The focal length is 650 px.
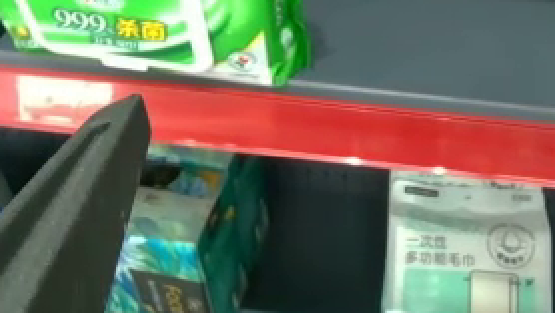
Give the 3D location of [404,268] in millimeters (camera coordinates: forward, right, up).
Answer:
(641, 126, -110)

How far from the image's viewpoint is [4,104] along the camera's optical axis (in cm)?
41.0

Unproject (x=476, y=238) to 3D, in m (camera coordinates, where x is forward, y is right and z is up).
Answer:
(0.648, 0.201, -0.083)

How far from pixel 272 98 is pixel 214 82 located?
0.113ft

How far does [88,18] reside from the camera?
358mm

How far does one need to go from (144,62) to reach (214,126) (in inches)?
2.05

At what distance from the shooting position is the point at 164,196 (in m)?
0.584

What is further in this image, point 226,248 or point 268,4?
point 226,248

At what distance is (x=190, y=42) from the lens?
352mm

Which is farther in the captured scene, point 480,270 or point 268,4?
point 480,270

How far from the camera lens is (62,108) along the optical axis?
40.4 centimetres

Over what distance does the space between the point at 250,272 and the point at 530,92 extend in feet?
1.429

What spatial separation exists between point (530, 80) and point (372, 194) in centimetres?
43.5

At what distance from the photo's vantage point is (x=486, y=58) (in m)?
0.399

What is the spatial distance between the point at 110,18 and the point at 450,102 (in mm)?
189

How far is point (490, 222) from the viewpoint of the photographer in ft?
2.142

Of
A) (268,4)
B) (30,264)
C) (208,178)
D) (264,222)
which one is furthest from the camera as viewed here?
(264,222)

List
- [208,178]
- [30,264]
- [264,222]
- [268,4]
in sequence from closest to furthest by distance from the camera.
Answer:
[30,264] → [268,4] → [208,178] → [264,222]

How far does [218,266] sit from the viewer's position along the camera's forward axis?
61.5 cm

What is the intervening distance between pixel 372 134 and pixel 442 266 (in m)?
0.313

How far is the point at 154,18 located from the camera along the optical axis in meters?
0.344

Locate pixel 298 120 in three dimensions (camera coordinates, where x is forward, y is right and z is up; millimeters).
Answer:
(376, 13, 21)

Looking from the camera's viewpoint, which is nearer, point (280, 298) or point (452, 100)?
point (452, 100)
